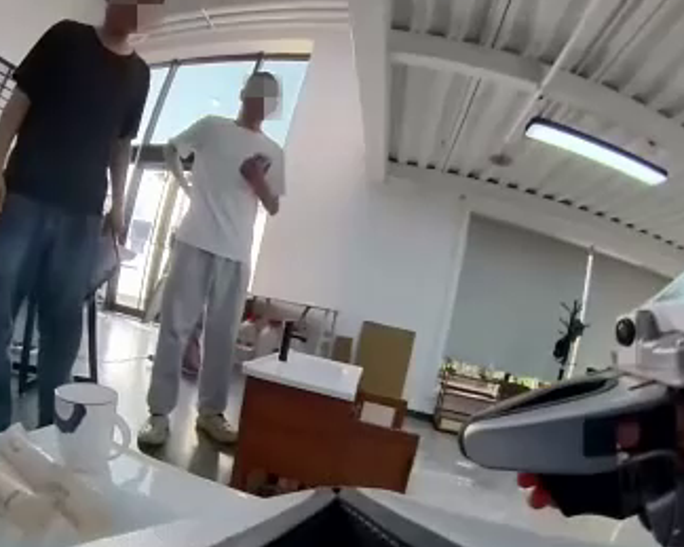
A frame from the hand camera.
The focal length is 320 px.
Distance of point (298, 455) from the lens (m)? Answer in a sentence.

The estimated depth of point (298, 455) from the camera is 1.004 m.

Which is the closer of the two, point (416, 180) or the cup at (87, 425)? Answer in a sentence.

Between point (416, 180) and the cup at (87, 425), the lens is nearest to the cup at (87, 425).

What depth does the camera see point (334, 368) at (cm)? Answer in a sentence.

From the lens, point (334, 368) is about 140.2 cm away.

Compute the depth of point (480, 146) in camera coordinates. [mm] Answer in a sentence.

Relative to the camera, point (480, 146) sits at a depth of 3009 mm.

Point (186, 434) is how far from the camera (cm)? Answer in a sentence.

The estimated depth of point (186, 434) from the camera is 133.4 cm.

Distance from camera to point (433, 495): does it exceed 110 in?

No

